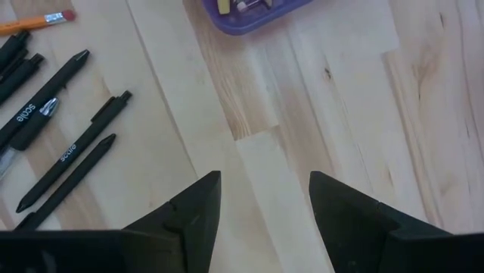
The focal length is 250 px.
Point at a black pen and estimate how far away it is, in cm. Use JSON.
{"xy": [115, 105], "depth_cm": 21.0}
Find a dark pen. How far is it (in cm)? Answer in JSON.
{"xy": [48, 92], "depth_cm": 20.4}
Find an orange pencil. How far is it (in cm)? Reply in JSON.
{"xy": [49, 19], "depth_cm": 20.0}
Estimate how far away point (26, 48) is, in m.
0.20
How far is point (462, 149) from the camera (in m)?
0.24
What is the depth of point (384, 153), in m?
0.24
